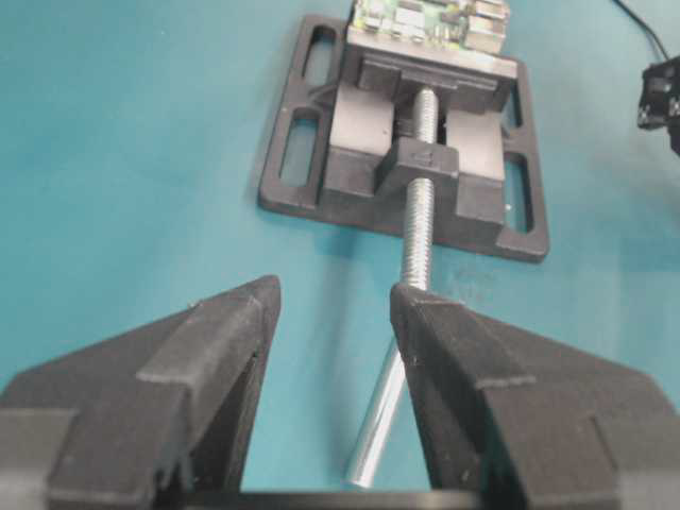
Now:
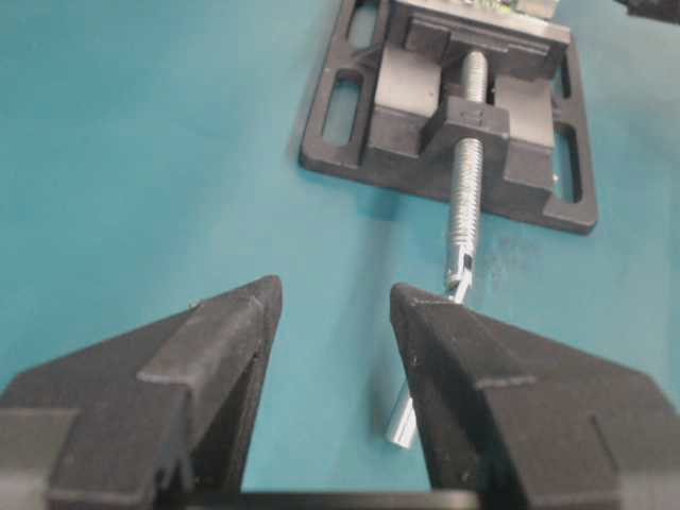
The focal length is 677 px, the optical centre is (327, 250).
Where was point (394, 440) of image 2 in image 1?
[354, 480]
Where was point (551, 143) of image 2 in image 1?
[502, 177]
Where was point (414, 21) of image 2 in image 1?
[366, 62]
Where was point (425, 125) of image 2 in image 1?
[380, 164]
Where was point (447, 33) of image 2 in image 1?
[398, 72]
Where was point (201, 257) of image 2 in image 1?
[163, 305]
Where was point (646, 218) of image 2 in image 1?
[596, 244]
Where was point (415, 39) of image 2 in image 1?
[368, 79]
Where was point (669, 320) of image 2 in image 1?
[620, 344]
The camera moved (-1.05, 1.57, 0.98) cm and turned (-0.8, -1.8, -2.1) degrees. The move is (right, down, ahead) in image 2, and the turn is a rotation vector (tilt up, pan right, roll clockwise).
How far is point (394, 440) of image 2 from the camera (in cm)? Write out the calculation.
Same point in image 1: (354, 480)
Lens distortion: small
Corrected for the turn = (354, 480) rotated by (0.8, 1.8, 2.1) degrees = (367, 471)
Shift in y = 471 - 440 = 31 px
Pixels from centre = 471 - 250 = 221 px
Depth = (focal length * move down - pixels from centre * move ahead) / shift = (677 * 1.57 - 221 * 0.98) / 31 = (1062.89 - 216.58) / 31 = 846.31 / 31 = 27.3 cm
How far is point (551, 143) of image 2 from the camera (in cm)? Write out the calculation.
Same point in image 1: (502, 177)
Lens distortion: small
Corrected for the turn = (502, 177) rotated by (0.8, 1.8, 2.1) degrees = (528, 174)
Shift in y = 174 - 143 = 31 px
Pixels from centre = 174 - 250 = -76 px
Depth = (focal length * move down - pixels from centre * move ahead) / shift = (677 * 1.57 - (-76) * 0.98) / 31 = (1062.89 - (-74.48)) / 31 = 1137.37 / 31 = 36.7 cm
